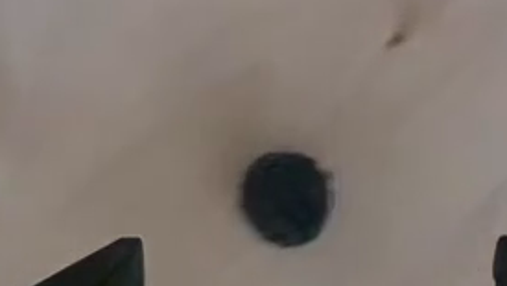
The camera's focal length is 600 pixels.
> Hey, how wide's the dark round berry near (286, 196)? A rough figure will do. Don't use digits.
two centimetres
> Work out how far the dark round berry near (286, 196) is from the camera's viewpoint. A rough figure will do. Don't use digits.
fourteen centimetres
